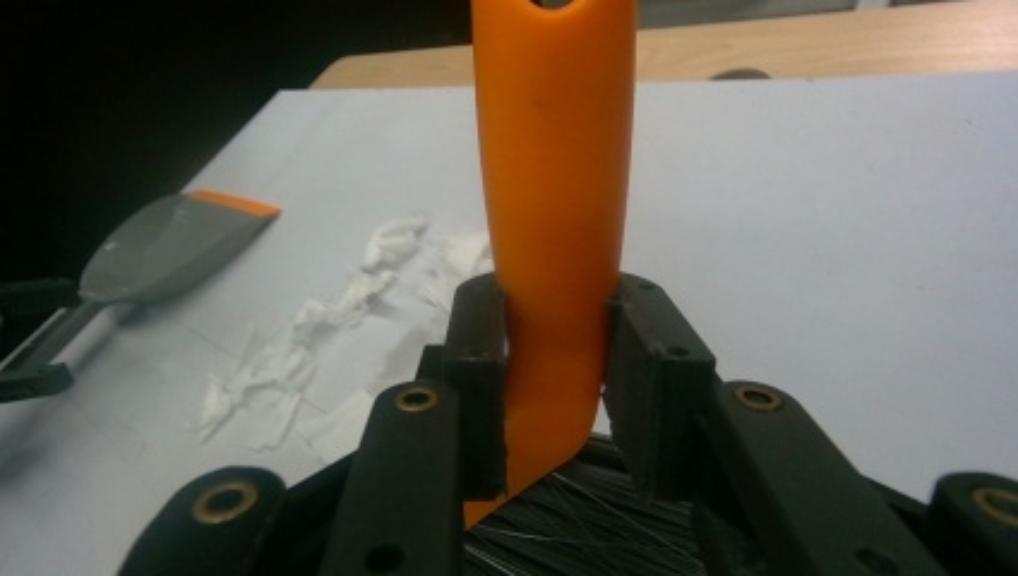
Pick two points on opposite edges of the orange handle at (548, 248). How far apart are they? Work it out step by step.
Real size ≈ 2.2 cm
Edge pixels: (493, 248), (620, 248)
Size in pixels = 620 - 493 = 127 px
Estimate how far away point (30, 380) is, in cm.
37.1
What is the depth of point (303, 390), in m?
0.32
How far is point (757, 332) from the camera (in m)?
0.23
